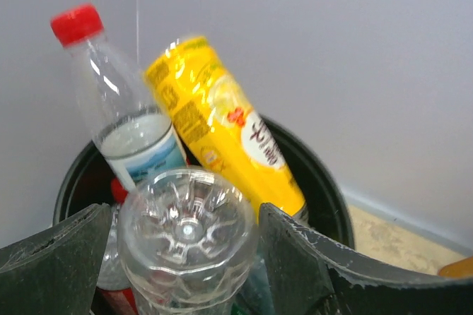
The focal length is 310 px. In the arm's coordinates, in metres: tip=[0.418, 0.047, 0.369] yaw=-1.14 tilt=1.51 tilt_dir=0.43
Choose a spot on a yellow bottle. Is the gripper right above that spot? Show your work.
Yellow bottle: pixel (224, 133)
Where the gripper would land: (182, 215)
Error right in the picture: about 0.032 m
Error up in the picture: about 0.087 m
Picture right, in the arm's axes = (cos(yaw), sin(yaw)) = (cos(-1.14), sin(-1.14)) = (0.418, -0.909)
Picture up, in the arm's axes = (-sin(yaw), cos(yaw)) = (0.909, 0.418)
Move = error right * picture right + error up * picture up = 0.032 * (0.418, -0.909) + 0.087 * (0.909, 0.418) = (0.092, 0.007) m
New position = tip + move = (0.418, 0.047) + (0.092, 0.007) = (0.510, 0.054) m
Length of the move = sqrt(0.092^2 + 0.007^2) = 0.092 m
Lined up (within 0.02 m)? 0.092 >= 0.02, so no
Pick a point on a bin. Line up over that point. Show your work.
Bin: pixel (85, 191)
Where the gripper would land: (182, 215)
Error right in the picture: about -0.075 m
Error up in the picture: about 0.063 m
Picture right, in the arm's axes = (cos(yaw), sin(yaw)) = (cos(-1.14), sin(-1.14)) = (0.418, -0.909)
Picture up, in the arm's axes = (-sin(yaw), cos(yaw)) = (0.909, 0.418)
Move = error right * picture right + error up * picture up = -0.075 * (0.418, -0.909) + 0.063 * (0.909, 0.418) = (0.026, 0.095) m
New position = tip + move = (0.418, 0.047) + (0.026, 0.095) = (0.444, 0.142) m
Length of the move = sqrt(0.026^2 + 0.095^2) = 0.098 m
Already lined up (within 0.02 m)? 0.098 >= 0.02, so no
